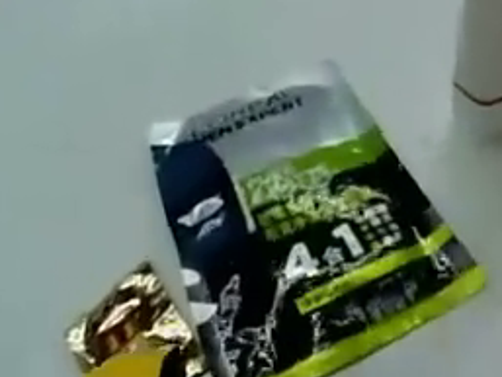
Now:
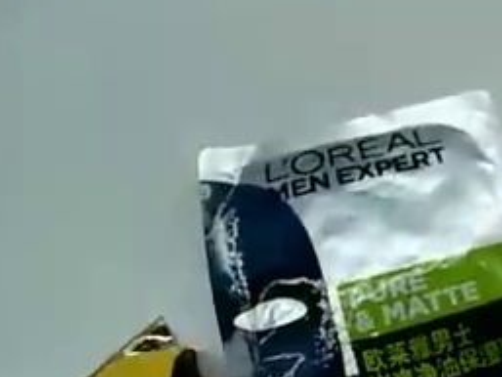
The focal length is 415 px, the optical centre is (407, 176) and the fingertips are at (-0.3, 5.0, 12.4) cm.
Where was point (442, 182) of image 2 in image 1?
[302, 116]
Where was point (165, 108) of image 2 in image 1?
[115, 111]
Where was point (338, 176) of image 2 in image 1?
[237, 125]
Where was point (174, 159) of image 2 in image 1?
[125, 138]
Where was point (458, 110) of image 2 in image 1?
[310, 75]
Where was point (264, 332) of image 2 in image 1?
[199, 224]
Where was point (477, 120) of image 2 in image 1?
[323, 77]
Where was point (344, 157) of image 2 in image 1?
[240, 114]
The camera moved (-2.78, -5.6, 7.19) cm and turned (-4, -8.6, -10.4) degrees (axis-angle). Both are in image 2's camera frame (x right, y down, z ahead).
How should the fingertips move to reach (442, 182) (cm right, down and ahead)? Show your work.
Match in image 1: (302, 116)
Lens distortion: small
Corrected for the turn = (302, 116) rotated by (4, 8.6, 10.4) degrees = (380, 76)
Parallax in y = 76 - 182 = -106 px
Pixels from centre = 76 - 176 = -100 px
Depth = (focal length * move down - pixels from centre * move ahead) / parallax = (415 * (-5.6) - (-100) * 7.19) / (-106) = (-2324 - (-719)) / (-106) = -1605 / (-106) = 15.1 cm
Right of the camera = (x - centre x) * depth / focal length = (442 - 407) * 15.1 / 415 = 1.3 cm
Down from the camera = (y - centre y) * depth / focal length = (182 - 176) * 15.1 / 415 = 0.2 cm
From the fingertips = (right, down, depth) - fingertips = (1.3, 0.2, 15.1) - (-0.3, 5.0, 12.4) = (1.6, -4.8, 2.7) cm
Between the fingers? no
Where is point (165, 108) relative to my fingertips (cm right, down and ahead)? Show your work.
Match in image 1: (115, 111)
Lens distortion: too large to triangulate
Estimated depth ≈ 16.8 cm
Right of the camera ≈ -11.3 cm
Down from the camera ≈ -3.2 cm
From the fingertips = (right, down, depth) - fingertips = (-11.3, -3.2, 16.8) - (-0.3, 5.0, 12.4) = (-11.0, -8.2, 4.4) cm
Between the fingers? no
